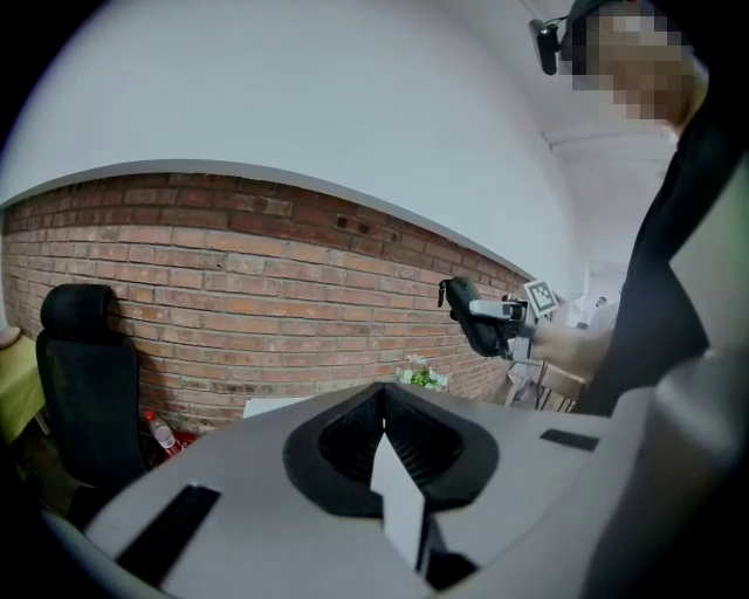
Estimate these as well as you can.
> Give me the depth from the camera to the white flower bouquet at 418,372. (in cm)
63cm.
